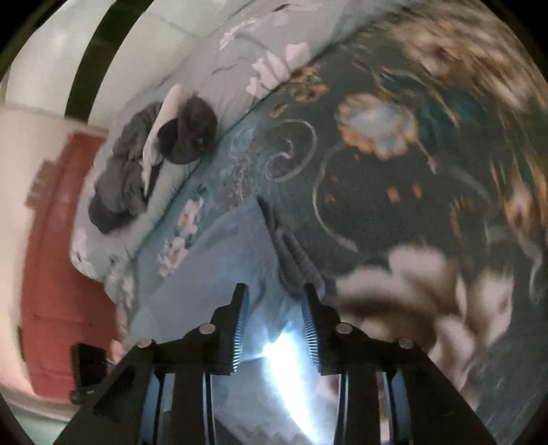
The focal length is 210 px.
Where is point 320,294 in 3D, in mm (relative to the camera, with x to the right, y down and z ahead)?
(37, 47, 159)

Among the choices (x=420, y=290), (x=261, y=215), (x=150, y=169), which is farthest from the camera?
(x=150, y=169)

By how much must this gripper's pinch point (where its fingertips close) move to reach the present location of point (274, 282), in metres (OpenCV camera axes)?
(0.000, 0.004, 0.046)

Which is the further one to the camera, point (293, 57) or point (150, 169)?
point (150, 169)

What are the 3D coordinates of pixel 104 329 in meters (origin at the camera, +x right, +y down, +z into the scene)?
(-0.765, 0.432, 0.653)

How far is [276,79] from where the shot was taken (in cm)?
23.7

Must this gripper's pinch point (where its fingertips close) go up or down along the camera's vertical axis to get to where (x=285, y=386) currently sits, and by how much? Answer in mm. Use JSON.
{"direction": "down", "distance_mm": 107}

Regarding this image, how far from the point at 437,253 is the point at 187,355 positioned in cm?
14.9

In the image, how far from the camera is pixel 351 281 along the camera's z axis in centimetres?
14.6

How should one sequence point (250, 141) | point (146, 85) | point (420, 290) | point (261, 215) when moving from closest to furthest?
1. point (420, 290)
2. point (261, 215)
3. point (250, 141)
4. point (146, 85)

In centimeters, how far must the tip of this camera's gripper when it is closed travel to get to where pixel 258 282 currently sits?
5.8

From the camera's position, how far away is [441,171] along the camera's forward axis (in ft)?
0.360

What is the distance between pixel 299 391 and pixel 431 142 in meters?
0.234

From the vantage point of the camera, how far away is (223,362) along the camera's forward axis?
0.066 meters

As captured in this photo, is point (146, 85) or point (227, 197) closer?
point (227, 197)

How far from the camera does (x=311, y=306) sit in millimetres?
100

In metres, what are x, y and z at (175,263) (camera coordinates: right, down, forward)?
(-0.178, 0.052, 0.352)

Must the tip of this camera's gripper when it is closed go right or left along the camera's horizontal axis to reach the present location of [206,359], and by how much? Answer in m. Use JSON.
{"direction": "left", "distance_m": 0.026}

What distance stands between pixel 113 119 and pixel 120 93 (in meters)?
0.218

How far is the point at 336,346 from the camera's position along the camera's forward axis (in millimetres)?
73

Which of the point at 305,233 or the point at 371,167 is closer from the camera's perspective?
the point at 371,167

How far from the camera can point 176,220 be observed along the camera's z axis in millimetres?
381

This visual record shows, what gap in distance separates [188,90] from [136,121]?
0.590 feet

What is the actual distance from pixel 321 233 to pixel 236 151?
0.612 ft

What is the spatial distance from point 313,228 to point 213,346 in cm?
13.0

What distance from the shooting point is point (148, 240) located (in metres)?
0.499

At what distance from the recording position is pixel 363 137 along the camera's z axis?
157mm
